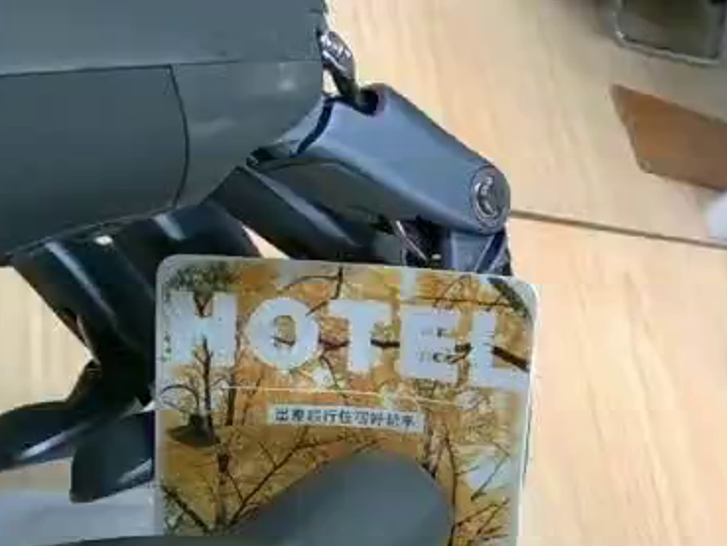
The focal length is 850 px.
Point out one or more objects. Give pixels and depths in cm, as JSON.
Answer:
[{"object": "card", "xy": [347, 347], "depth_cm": 12.4}]

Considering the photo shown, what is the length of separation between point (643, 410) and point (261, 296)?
0.734 ft

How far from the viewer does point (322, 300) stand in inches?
4.90

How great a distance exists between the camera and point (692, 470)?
1.001 ft

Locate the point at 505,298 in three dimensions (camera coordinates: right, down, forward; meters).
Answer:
(0.021, 0.004, 0.123)

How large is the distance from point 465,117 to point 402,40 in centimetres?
4.0

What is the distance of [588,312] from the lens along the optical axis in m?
0.32

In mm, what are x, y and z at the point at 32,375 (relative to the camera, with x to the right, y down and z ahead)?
(-81, 26, 214)

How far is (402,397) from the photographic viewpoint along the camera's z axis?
0.405 ft

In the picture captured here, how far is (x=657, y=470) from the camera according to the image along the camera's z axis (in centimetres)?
29.7

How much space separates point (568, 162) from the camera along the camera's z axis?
14.22 inches

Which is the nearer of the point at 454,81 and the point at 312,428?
the point at 312,428

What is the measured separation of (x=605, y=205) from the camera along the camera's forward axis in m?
0.36

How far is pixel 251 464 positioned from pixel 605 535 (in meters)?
0.19

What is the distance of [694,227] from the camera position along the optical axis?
384 mm

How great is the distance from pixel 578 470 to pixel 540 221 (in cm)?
10.4

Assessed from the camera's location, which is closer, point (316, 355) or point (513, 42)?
point (316, 355)
